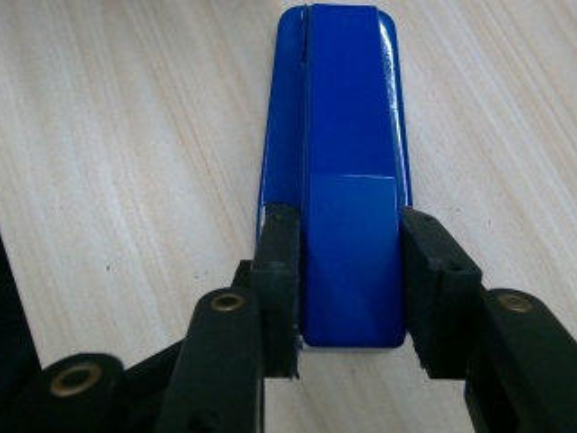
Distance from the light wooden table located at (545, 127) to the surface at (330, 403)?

about 14.3 cm

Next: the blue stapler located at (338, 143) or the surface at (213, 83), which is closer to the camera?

the blue stapler located at (338, 143)

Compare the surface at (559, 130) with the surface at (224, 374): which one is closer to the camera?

the surface at (224, 374)

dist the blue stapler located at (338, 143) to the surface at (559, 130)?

about 12.0 cm

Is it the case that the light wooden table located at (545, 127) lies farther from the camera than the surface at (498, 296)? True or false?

true

